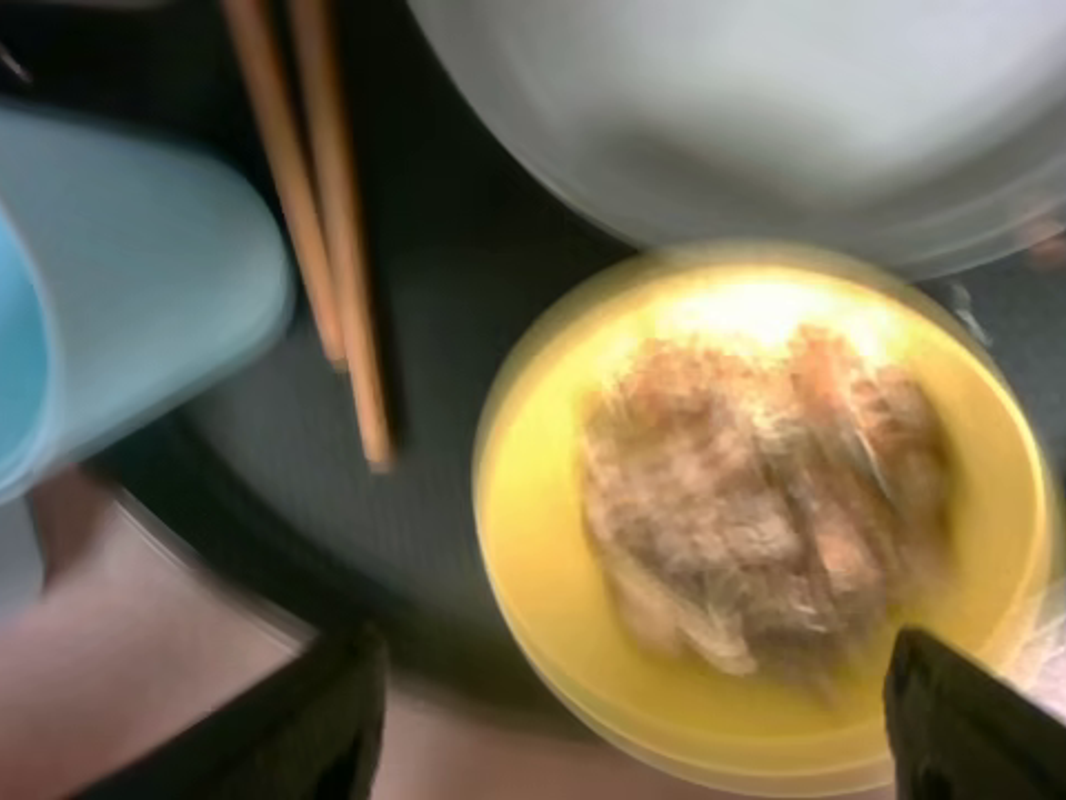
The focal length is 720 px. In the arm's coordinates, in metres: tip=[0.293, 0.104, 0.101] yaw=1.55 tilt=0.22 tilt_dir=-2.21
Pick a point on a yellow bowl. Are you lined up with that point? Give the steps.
Yellow bowl: pixel (538, 481)
Where the gripper would land: (698, 437)
Gap right in the image: about -0.036 m
Gap up in the image: about -0.009 m
Image right, in the arm's axes = (cos(yaw), sin(yaw)) = (cos(1.55), sin(1.55)) = (0.021, 1.000)
Image up, in the arm's axes = (-sin(yaw), cos(yaw)) = (-1.000, 0.021)
Move = gap right * image right + gap up * image up = -0.036 * (0.021, 1.000) + (-0.009) * (-1.000, 0.021) = (0.008, -0.036) m
New position = tip + move = (0.293, 0.104) + (0.008, -0.036) = (0.301, 0.068) m
Distance to move = sqrt(0.008^2 + (-0.036)^2) = 0.037 m
Lined up (within 0.02 m)? 0.037 >= 0.02, so no
